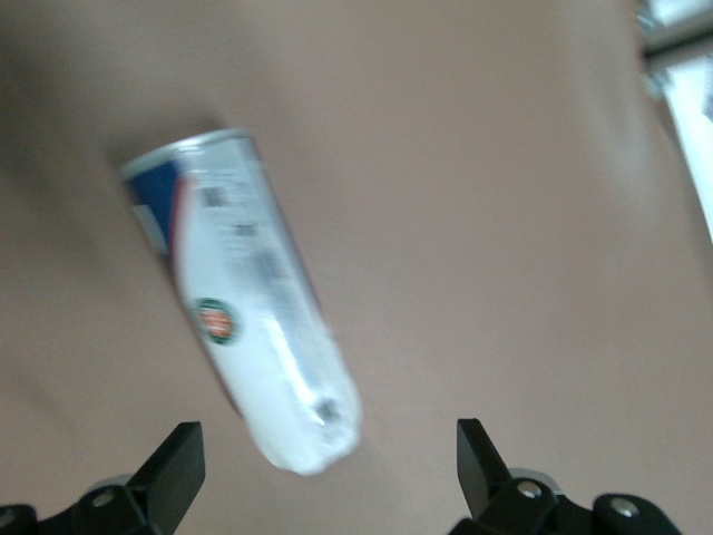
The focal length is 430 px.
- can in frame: yes
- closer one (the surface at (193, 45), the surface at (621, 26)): the surface at (193, 45)
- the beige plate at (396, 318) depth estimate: not in the image
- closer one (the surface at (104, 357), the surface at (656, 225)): the surface at (104, 357)
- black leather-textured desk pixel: no black leather-textured desk visible
